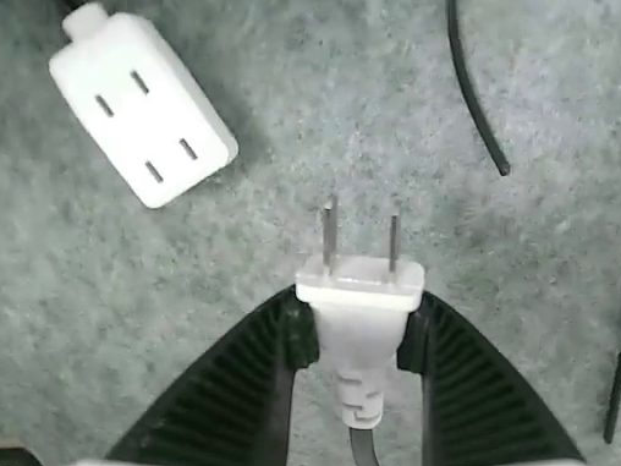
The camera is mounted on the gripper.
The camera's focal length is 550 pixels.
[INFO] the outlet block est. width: 3.3 centimeters
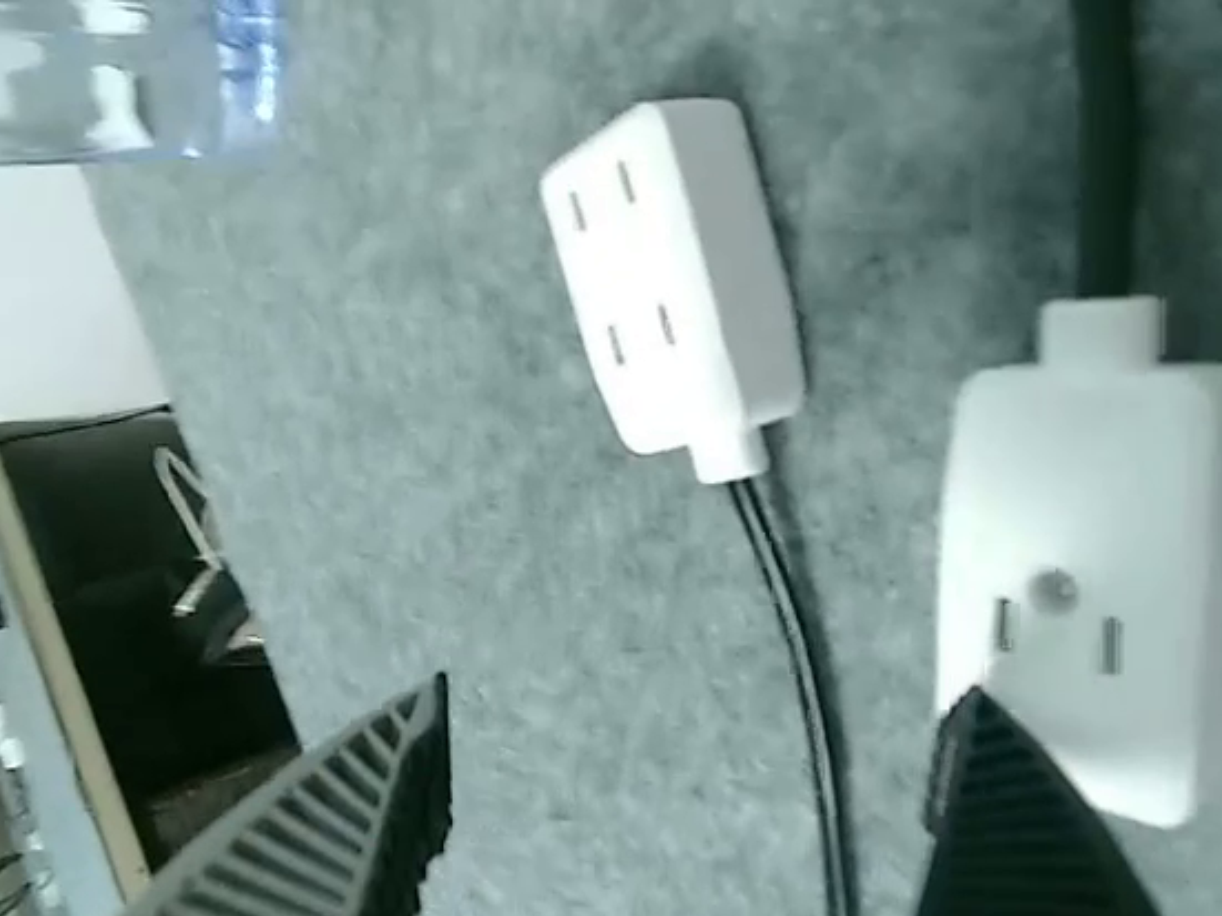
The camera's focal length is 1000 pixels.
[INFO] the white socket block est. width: 3.4 centimeters
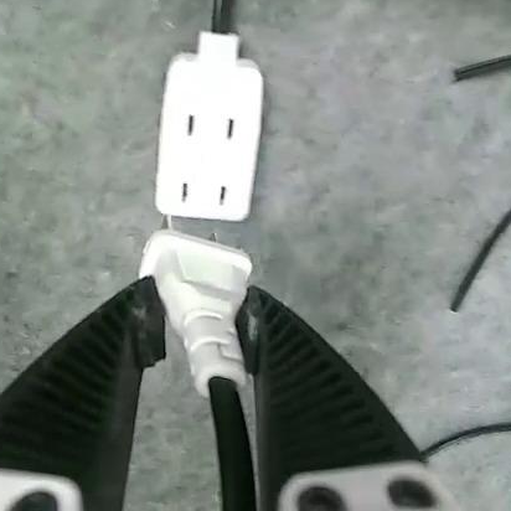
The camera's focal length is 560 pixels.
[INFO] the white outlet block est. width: 3.0 centimeters
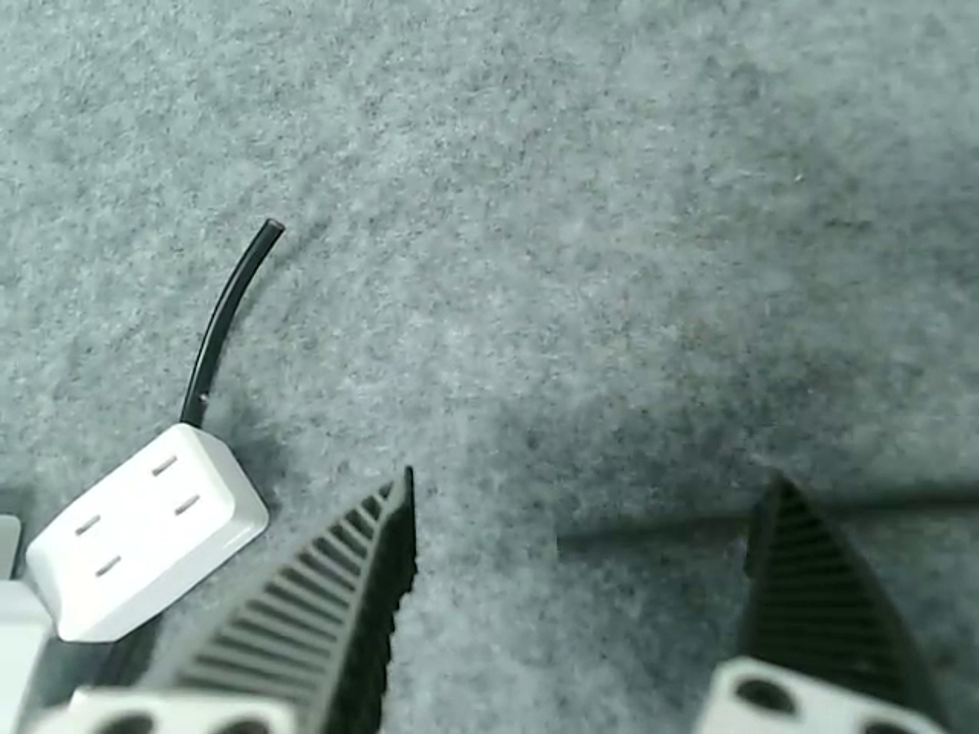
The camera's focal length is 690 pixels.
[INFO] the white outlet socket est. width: 3.0 centimeters
